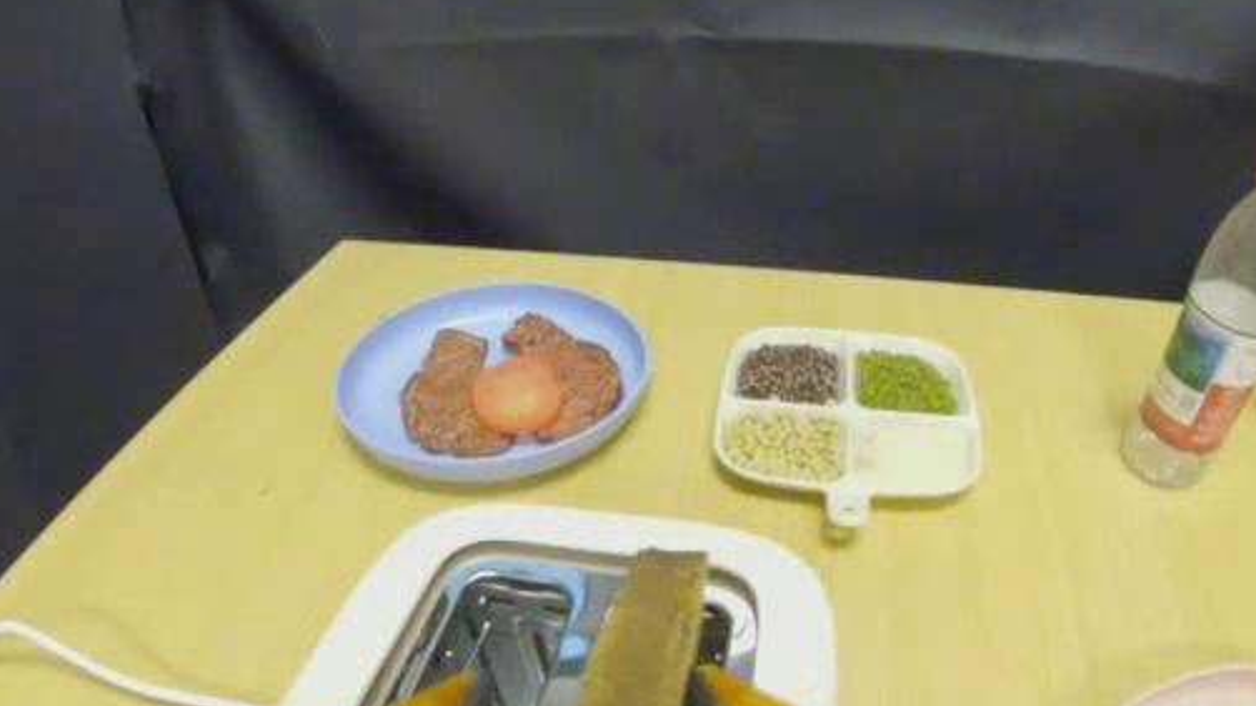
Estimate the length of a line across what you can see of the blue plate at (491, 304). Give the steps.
Physical size ~ 19.8 cm
Edge pixels: (336, 384), (646, 384)
Size in the image = 646 - 336 = 310 px
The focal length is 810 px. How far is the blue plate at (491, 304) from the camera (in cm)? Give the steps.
Distance from the camera = focal length * physical size / size in the image = 810 * 19.8 / 310 = 51.7 cm
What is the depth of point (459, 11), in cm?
66.1
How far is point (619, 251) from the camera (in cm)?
78.3
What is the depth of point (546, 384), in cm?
47.7
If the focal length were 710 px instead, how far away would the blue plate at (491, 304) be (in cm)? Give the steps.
Distance from the camera = focal length * physical size / size in the image = 710 * 19.8 / 310 = 45.3 cm
